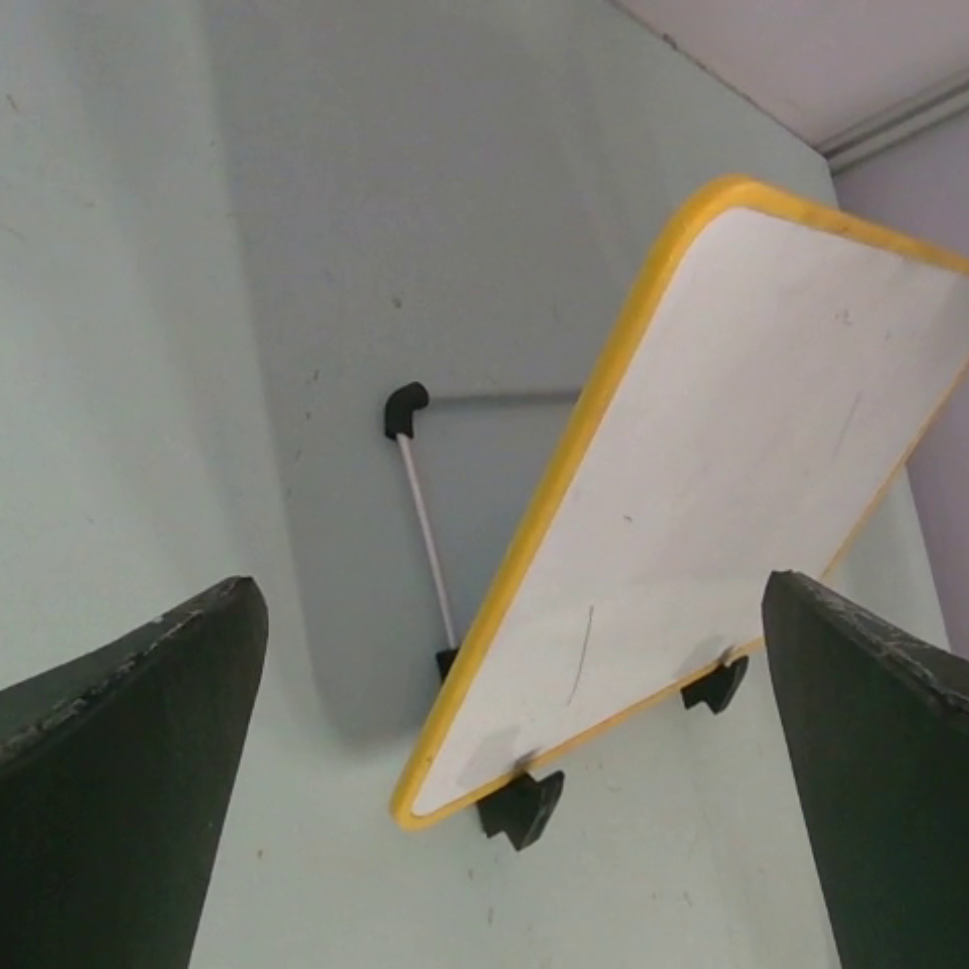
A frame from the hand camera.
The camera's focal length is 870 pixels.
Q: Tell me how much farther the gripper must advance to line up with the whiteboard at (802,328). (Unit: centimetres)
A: about 11.4 cm
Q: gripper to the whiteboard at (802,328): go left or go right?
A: right
